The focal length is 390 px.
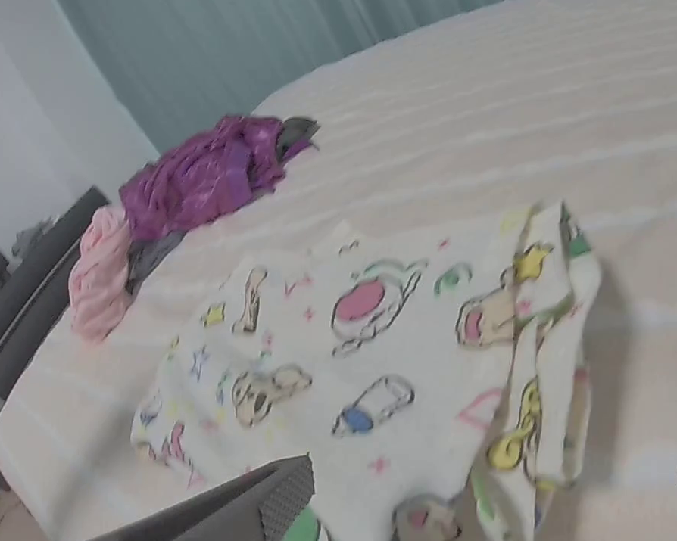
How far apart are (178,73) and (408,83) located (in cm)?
182.5

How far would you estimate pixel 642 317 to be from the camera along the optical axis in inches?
5.82

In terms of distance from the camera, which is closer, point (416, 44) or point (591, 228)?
point (591, 228)

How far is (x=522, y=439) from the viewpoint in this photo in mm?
121

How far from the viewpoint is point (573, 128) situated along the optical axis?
0.29 m

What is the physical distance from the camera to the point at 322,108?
84.9cm

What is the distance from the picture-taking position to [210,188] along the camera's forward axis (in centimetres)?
62.7

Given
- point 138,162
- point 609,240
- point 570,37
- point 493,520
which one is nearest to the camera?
point 493,520

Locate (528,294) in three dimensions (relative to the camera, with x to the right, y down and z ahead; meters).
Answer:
(0.078, 0.010, 0.150)

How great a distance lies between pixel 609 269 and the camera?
17.7 cm

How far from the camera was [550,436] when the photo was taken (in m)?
0.11

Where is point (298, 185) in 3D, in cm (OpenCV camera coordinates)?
(-5.6, -11.2, 54.1)

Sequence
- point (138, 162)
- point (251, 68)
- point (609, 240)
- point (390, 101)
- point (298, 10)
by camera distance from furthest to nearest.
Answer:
1. point (138, 162)
2. point (251, 68)
3. point (298, 10)
4. point (390, 101)
5. point (609, 240)

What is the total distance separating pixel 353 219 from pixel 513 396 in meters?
0.27

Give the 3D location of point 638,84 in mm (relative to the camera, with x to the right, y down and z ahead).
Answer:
(276, -189, 280)

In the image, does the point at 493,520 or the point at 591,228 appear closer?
the point at 493,520

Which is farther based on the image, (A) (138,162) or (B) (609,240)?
(A) (138,162)

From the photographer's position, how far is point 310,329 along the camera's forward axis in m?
0.23

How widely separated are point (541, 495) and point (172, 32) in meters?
2.35

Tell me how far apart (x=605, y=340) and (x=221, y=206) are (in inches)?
22.22

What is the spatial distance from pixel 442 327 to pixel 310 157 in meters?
0.48

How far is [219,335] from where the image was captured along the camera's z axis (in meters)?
0.28
